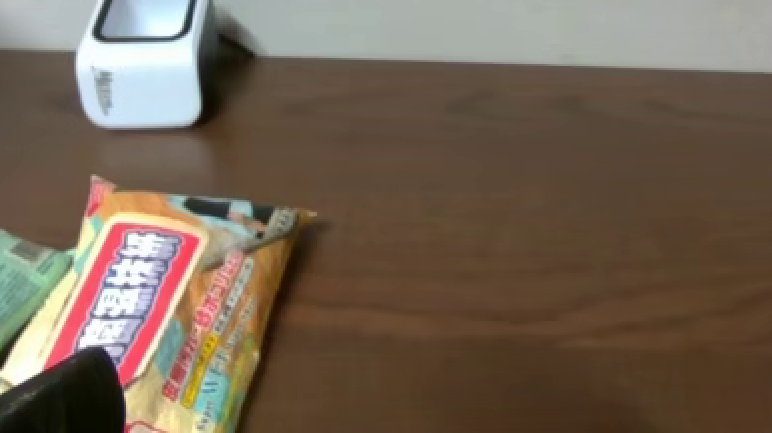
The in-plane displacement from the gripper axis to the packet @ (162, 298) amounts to 12 centimeters to the left and 9 centimeters down.
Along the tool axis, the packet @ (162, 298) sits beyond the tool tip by 15 centimeters.
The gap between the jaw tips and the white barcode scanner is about 44 centimeters.
